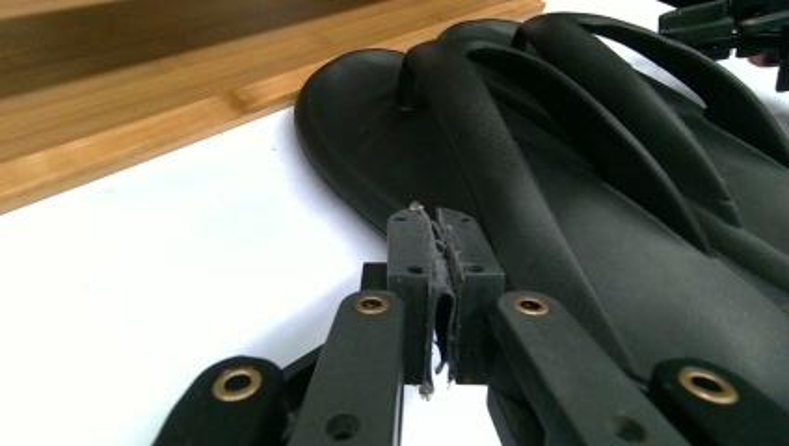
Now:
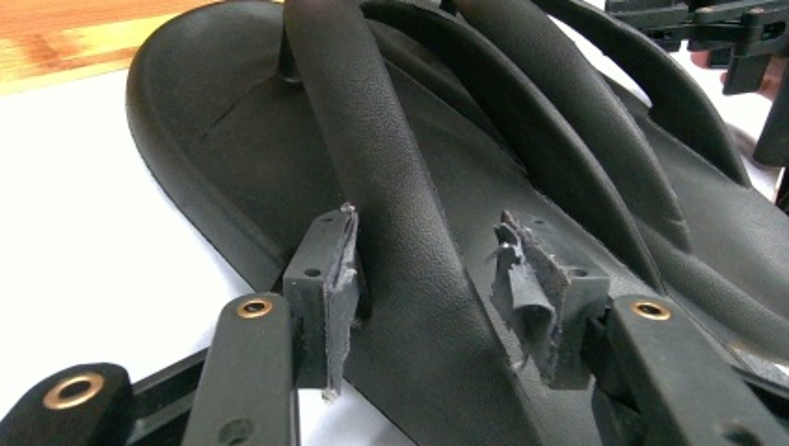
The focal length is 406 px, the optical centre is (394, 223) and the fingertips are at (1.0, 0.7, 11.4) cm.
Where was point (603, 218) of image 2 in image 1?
[660, 202]
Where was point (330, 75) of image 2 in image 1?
[455, 106]
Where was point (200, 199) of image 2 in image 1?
[366, 197]
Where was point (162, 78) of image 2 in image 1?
[320, 114]
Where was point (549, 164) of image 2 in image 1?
[614, 162]
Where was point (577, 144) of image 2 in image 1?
[636, 145]
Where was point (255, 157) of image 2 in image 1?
[392, 166]
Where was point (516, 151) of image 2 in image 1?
[585, 153]
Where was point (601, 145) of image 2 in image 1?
[656, 144]
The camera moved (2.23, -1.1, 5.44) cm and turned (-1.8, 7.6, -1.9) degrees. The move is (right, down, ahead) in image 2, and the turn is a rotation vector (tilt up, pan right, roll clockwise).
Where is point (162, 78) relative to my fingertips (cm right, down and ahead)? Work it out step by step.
In image 1: (320, 114)
Lens distortion: small
Without the rotation = (320, 114) rotated by (1.8, -7.6, 1.9) degrees = (266, 93)
Disparity in x = 266 - 162 = 104 px
Pixels from centre = 266 - 394 = -128 px
Depth = (focal length * move right - pixels from centre * move ahead) / disparity = (406 * 2.23 - (-128) * 5.44) / 104 = (905.38 - (-696.32)) / 104 = 1601.7 / 104 = 15.4 cm
Right of the camera = (x - centre x) * depth / focal length = (162 - 394) * 15.4 / 406 = -8.8 cm
Down from the camera = (y - centre y) * depth / focal length = (78 - 223) * 15.4 / 406 = -5.5 cm
From the fingertips = (right, down, depth) - fingertips = (-8.8, -5.5, 15.4) - (1.0, 0.7, 11.4) = (-9.8, -6.2, 4.0) cm
Is that point where the fingertips would close? no
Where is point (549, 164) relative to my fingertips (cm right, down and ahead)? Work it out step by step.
In image 1: (614, 162)
Lens distortion: small
Without the rotation = (614, 162) rotated by (1.8, -7.6, 1.9) degrees = (551, 159)
Disparity in y = 159 - 164 = -5 px, too small to triangulate
Depth: about 16.5 cm
Right of the camera = (x - centre x) * depth / focal length = (549 - 394) * 16.5 / 406 = 6.3 cm
Down from the camera = (y - centre y) * depth / focal length = (164 - 223) * 16.5 / 406 = -2.4 cm
From the fingertips = (right, down, depth) - fingertips = (6.3, -2.4, 16.5) - (1.0, 0.7, 11.4) = (5.3, -3.1, 5.1) cm
Is that point where the fingertips would close? no
